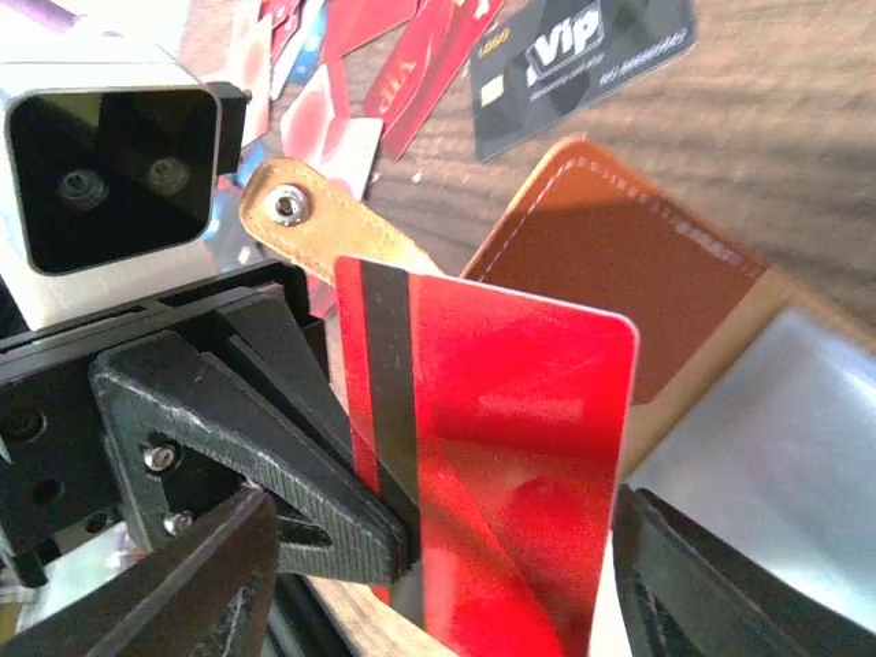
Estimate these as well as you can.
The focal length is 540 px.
In top-left-origin pixel coordinates, is the y of the red credit card at pixel (487,393) minus the y of the black rectangular VIP card at pixel (561,54) positive or negative? positive
With one ping from a sonar on the camera, would it pick up the echo off the black rectangular VIP card at pixel (561,54) before the one off the red credit card at pixel (487,393)? no
